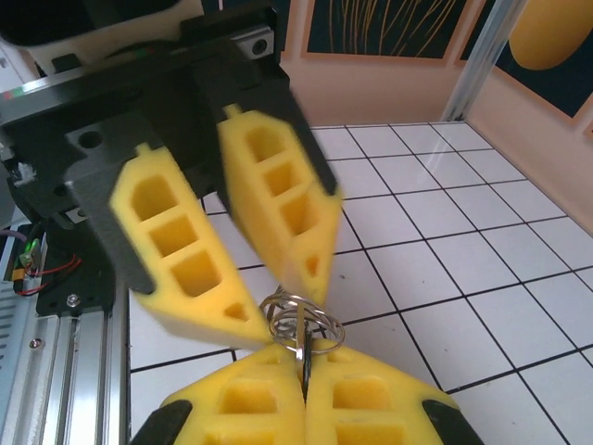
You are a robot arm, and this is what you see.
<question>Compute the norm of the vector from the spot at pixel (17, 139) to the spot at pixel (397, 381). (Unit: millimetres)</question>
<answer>Somewhere around 112 mm.</answer>
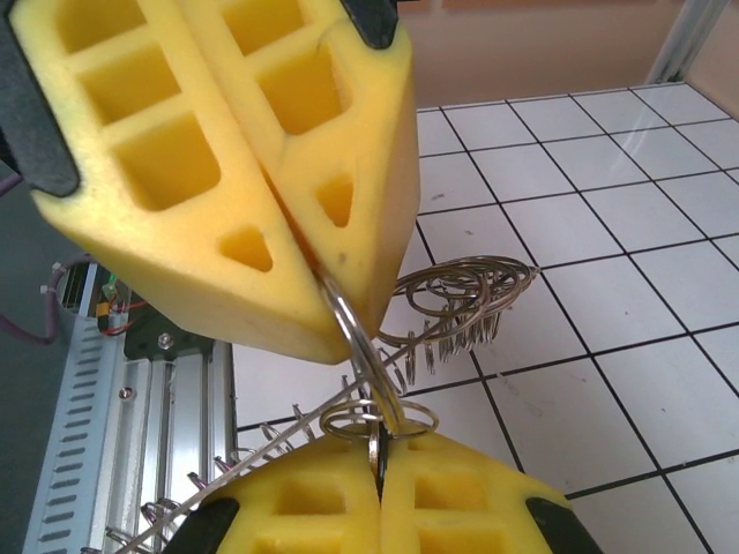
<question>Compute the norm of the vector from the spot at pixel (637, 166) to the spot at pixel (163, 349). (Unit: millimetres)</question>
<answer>Somewhere around 574 mm.</answer>
